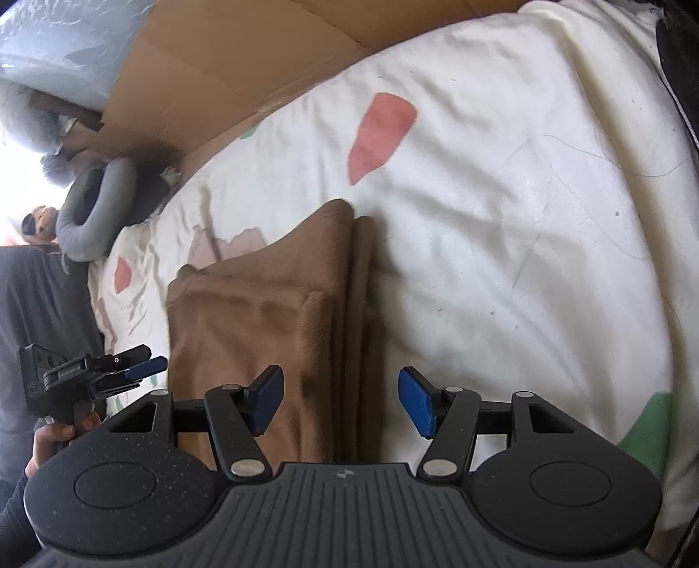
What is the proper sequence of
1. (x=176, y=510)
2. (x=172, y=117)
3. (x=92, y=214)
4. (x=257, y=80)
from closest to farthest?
(x=176, y=510)
(x=257, y=80)
(x=172, y=117)
(x=92, y=214)

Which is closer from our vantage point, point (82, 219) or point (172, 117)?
point (172, 117)

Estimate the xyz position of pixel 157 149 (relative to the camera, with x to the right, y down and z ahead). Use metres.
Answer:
(-0.431, -0.307, 0.604)

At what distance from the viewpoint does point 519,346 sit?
12.8 cm

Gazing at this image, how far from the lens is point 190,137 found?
550 mm

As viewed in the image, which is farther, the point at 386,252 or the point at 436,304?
the point at 386,252

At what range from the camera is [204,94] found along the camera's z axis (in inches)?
16.23

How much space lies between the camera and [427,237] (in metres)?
0.176

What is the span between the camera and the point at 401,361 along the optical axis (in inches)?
6.41

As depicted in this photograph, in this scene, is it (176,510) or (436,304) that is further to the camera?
(436,304)

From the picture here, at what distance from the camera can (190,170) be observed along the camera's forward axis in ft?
1.912

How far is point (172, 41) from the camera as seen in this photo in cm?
29.3

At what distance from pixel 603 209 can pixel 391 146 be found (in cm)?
14.4

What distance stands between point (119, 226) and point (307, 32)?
0.573 meters

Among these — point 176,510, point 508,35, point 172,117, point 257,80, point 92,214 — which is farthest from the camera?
point 92,214

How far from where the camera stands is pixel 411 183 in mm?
193

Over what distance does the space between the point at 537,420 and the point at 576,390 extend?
46mm

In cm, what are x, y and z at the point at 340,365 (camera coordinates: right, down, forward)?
(-0.4, 3.8, 15.1)

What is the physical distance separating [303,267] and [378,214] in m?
0.061

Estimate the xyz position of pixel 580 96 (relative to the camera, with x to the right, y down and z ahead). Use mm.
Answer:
(117, -96, 115)

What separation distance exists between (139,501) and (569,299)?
15.4 cm

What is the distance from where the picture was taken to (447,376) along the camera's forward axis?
14.9 cm

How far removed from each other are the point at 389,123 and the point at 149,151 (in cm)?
64.9
